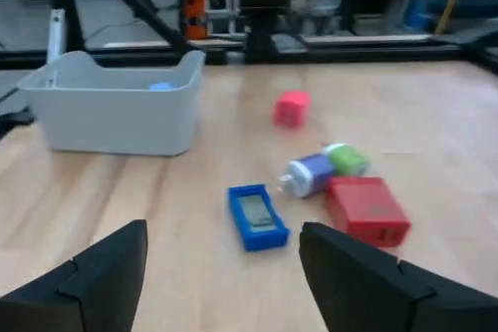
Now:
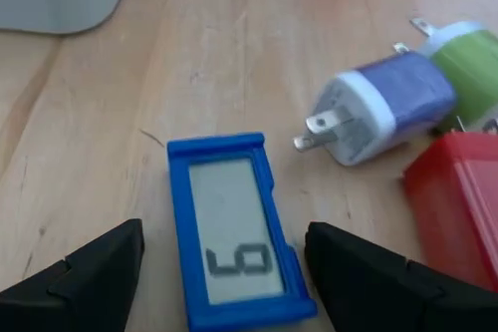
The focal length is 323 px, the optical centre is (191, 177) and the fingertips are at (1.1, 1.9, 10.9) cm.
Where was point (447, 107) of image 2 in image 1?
[333, 172]
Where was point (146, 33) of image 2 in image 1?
[209, 154]
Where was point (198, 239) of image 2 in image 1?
[245, 217]
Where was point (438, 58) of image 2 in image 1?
[330, 156]
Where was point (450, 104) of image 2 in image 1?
[334, 171]
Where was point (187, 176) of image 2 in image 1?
[239, 199]
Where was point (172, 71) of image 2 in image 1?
[224, 168]
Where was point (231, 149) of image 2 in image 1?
[253, 189]
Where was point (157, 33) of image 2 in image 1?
[214, 154]
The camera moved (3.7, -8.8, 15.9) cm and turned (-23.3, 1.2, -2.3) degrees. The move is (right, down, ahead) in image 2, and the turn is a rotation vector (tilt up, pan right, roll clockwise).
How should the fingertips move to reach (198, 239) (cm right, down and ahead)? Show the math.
In image 1: (245, 217)
Lens distortion: small
Corrected for the turn = (245, 217) rotated by (23.3, -1.2, 2.3) degrees = (241, 85)
Parallax in y = 85 − 239 = -154 px
Pixels from centre = 85 − 177 = -92 px
Depth = (focal length × move down − pixels from centre × move ahead) / parallax = (323 × (-8.8) − (-92) × 15.9) / (-154) = (-2842.4 − (-1462.8)) / (-154) = -1379.6 / (-154) = 9.0 cm
Right of the camera = (x − centre x) × depth / focal length = (198 − 191) × 9.0 / 323 = 0.2 cm
Down from the camera = (y − centre y) × depth / focal length = (239 − 177) × 9.0 / 323 = 1.7 cm
From the fingertips = (right, down, depth) − fingertips = (0.2, 1.7, 9.0) − (1.1, 1.9, 10.9) = (-0.9, -0.2, -1.9) cm
Would the fingertips close on that exact spot? yes
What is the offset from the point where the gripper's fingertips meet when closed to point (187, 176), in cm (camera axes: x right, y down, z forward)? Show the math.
In image 1: (239, 199)
Lens distortion: small
Corrected for the turn = (239, 199) rotated by (23.3, -1.2, 2.3) degrees = (236, 65)
Parallax in y = 65 − 176 = -111 px
Pixels from centre = 65 − 177 = -112 px
Depth = (focal length × move down − pixels from centre × move ahead) / parallax = (323 × (-8.8) − (-112) × 15.9) / (-111) = (-2842.4 − (-1780.8)) / (-111) = -1061.6 / (-111) = 9.6 cm
Right of the camera = (x − centre x) × depth / focal length = (187 − 191) × 9.6 / 323 = -0.1 cm
Down from the camera = (y − centre y) × depth / focal length = (176 − 177) × 9.6 / 323 = 0.0 cm
From the fingertips = (right, down, depth) − fingertips = (-0.1, 0.0, 9.6) − (1.1, 1.9, 10.9) = (-1.2, -1.9, -1.3) cm
Would the fingertips close on that exact spot? no
